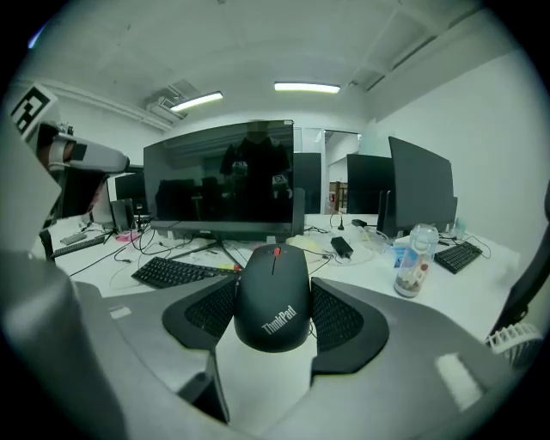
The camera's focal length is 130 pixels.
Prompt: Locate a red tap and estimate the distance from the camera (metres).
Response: no red tap in this image

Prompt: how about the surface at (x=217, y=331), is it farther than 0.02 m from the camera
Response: yep

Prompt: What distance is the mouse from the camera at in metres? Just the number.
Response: 0.069

